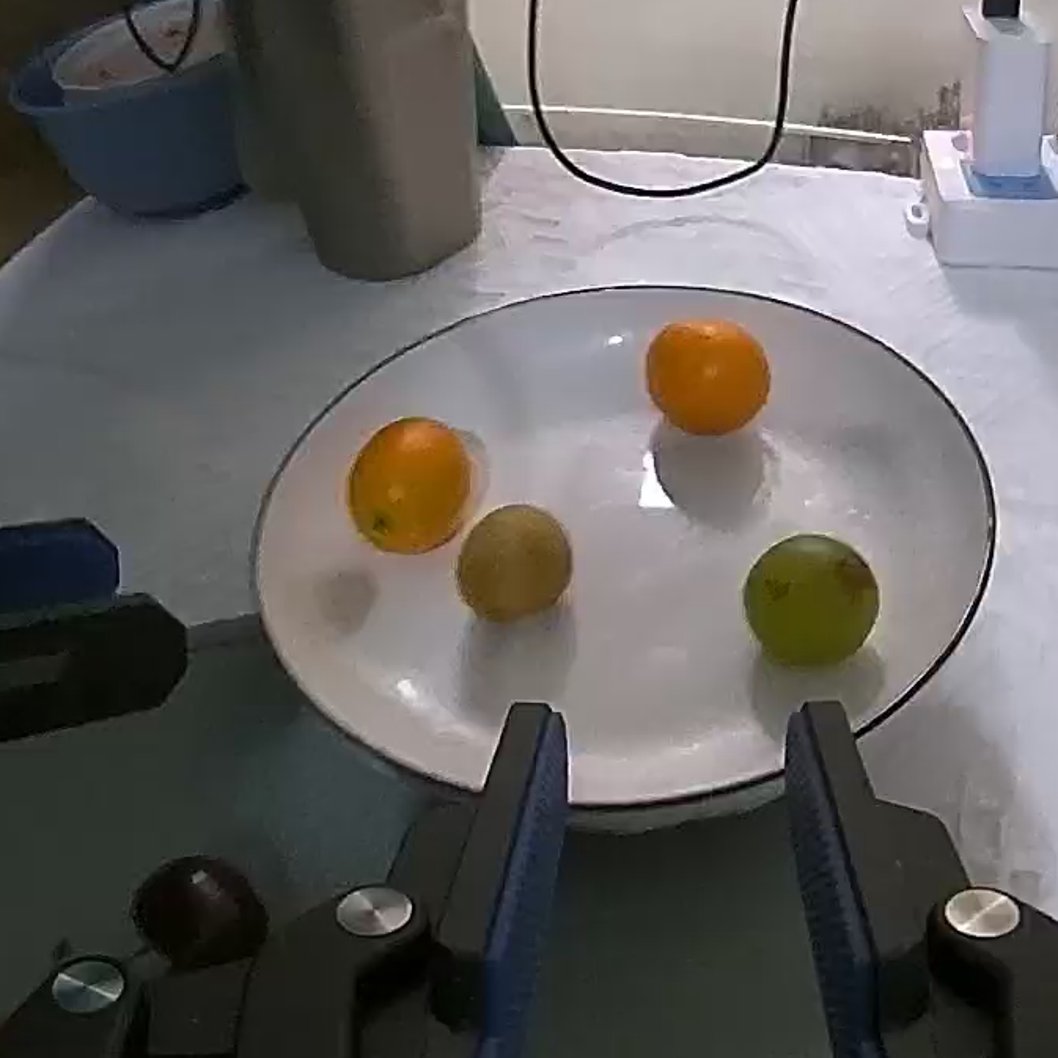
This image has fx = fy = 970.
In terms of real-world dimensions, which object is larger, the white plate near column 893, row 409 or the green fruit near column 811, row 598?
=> white plate
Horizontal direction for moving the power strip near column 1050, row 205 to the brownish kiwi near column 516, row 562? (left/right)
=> left
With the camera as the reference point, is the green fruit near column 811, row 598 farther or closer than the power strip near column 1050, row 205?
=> closer
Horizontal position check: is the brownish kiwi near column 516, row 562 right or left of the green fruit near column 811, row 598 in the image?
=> left
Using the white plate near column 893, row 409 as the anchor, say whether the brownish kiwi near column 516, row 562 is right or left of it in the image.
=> left
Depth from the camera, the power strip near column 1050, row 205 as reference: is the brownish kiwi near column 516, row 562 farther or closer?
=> closer
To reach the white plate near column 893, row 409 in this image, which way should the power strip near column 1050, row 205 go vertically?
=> down
